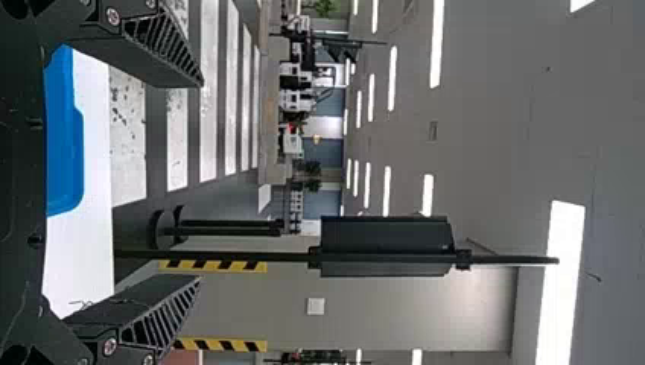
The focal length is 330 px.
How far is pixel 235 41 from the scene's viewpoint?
4429mm

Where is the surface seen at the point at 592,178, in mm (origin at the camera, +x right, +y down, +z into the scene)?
(1534, -15, 1853)

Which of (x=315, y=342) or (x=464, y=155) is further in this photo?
(x=464, y=155)

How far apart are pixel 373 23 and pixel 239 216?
6.572 m

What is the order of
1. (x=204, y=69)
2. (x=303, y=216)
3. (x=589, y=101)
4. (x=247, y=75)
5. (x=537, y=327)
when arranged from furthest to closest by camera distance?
(x=303, y=216) → (x=247, y=75) → (x=204, y=69) → (x=537, y=327) → (x=589, y=101)

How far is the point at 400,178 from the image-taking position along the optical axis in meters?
5.854

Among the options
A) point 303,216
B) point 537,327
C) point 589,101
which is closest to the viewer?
point 589,101

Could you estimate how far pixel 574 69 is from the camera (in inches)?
79.49

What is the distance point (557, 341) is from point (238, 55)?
183.43 inches

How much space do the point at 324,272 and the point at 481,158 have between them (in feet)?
7.005

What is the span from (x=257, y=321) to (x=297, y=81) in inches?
320.18

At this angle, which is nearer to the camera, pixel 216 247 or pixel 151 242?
pixel 151 242

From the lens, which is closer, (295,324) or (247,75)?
(295,324)

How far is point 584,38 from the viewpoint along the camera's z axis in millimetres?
1949

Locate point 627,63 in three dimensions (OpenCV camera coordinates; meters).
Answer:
(1.557, -0.606, 1.670)

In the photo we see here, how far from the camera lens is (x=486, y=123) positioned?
3.088 meters

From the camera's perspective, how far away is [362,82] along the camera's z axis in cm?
974.1

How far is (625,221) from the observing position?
1.637 m

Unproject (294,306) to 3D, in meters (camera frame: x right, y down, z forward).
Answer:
(-0.216, 0.947, 2.483)

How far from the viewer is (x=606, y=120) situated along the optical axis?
1.779 metres

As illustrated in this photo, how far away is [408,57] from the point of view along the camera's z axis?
574.3 cm

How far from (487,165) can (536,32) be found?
1.139 metres

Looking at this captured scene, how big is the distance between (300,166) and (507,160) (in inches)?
367.55
